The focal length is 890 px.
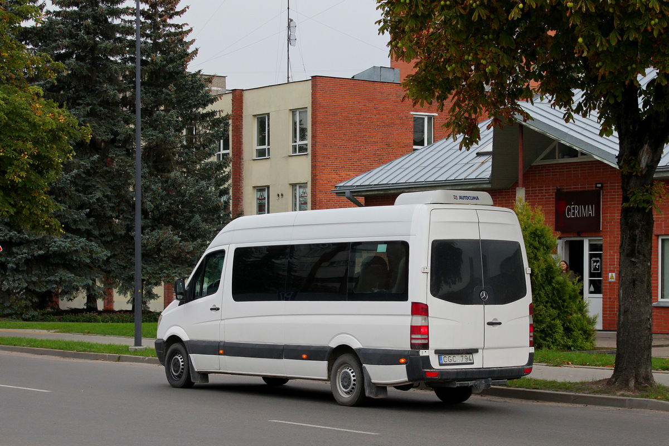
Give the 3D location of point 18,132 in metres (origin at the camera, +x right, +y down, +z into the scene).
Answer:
(-8.53, -2.43, 24.02)

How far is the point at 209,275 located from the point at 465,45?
514cm

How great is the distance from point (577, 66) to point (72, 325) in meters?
21.5

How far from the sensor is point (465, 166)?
26.4 meters

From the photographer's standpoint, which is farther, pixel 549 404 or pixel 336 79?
pixel 336 79

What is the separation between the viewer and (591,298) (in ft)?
76.9

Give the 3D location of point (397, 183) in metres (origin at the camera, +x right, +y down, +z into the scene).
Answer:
(1.93, -1.20, 27.19)

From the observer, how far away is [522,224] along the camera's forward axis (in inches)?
688

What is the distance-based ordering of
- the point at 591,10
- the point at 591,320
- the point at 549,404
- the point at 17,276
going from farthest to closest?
1. the point at 17,276
2. the point at 591,320
3. the point at 549,404
4. the point at 591,10

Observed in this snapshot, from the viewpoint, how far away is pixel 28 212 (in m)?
25.7

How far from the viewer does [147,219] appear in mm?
35812

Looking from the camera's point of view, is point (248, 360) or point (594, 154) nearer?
point (248, 360)

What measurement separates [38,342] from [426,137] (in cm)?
2312

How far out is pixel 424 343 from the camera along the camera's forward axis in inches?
401

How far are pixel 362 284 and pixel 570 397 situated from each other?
322 centimetres

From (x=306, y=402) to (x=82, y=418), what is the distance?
9.93 feet

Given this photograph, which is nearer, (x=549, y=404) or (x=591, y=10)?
(x=591, y=10)

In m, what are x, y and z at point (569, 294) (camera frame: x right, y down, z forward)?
(4.60, 1.40, 17.42)

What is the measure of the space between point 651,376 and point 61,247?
2602 centimetres

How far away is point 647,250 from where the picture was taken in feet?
39.1

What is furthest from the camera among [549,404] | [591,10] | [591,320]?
[591,320]

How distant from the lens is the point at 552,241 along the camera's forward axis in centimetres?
1748

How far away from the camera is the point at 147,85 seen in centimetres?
3659
